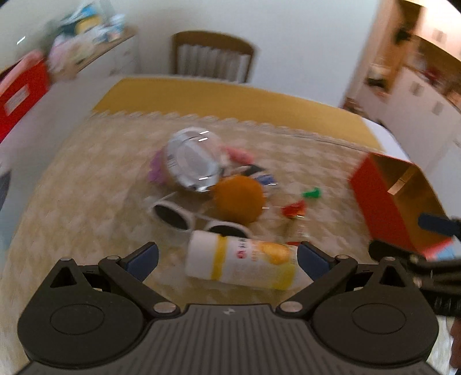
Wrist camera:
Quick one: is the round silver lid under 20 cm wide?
yes
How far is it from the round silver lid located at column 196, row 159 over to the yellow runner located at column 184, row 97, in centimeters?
about 25.8 cm
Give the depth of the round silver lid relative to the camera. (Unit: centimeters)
about 22.8 cm
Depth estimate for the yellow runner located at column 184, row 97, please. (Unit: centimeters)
about 41.7 cm
